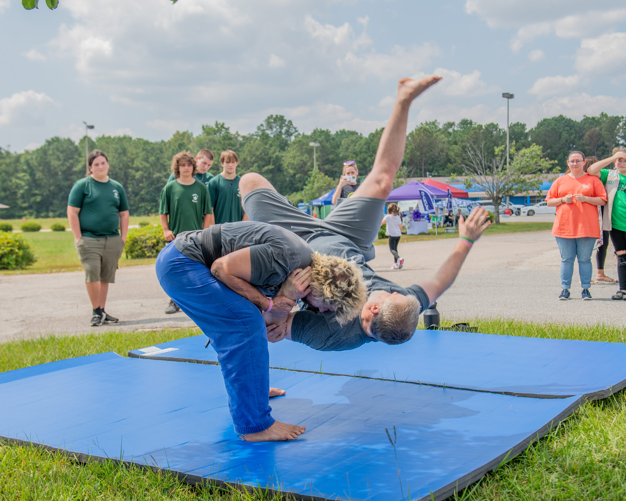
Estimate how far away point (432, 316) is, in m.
5.562
